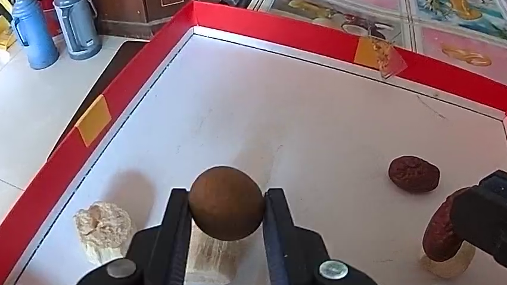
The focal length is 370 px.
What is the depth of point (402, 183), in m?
0.17
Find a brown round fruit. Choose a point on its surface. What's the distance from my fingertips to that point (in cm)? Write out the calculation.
Where the fingertips would meet: pixel (223, 204), depth ≈ 13.1 cm
Brown round fruit: pixel (226, 204), depth ≈ 10.5 cm
Forward = object depth - fingertip depth = 10.5 - 13.1 = -2.6 cm
Right of the fingertips ≈ 0.1 cm
Down from the fingertips ≈ -0.7 cm
Total distance = √(forward² + right² + down²) = √((-2.6)² + 0.1² + (-0.7)²) = 2.7 cm
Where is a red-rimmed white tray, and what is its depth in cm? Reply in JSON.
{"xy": [286, 101], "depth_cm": 21.7}
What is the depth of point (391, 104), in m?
0.22
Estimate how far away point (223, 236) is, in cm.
10.8
